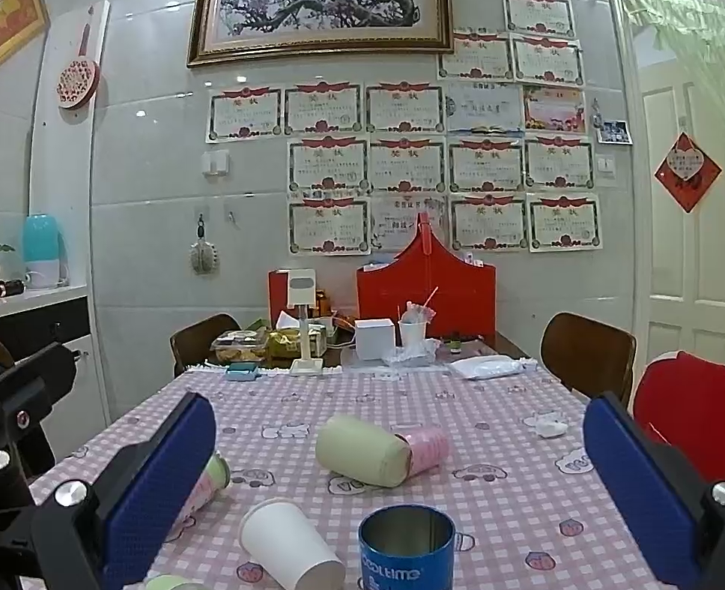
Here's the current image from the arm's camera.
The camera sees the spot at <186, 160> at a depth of 5.1 ft.
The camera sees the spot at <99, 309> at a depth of 5.3 ft.
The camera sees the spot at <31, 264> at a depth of 4.7 ft.
